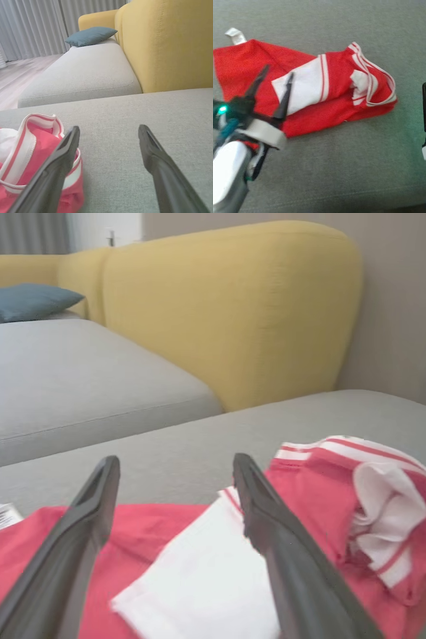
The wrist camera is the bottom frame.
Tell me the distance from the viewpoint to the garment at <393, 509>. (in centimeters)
19.4 centimeters
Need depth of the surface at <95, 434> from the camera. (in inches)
20.2 inches
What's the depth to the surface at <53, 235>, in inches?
112.9 inches
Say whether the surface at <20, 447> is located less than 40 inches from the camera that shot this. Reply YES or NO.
YES
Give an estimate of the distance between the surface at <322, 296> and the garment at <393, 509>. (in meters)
0.556 meters
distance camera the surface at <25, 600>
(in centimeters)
5.0 centimeters
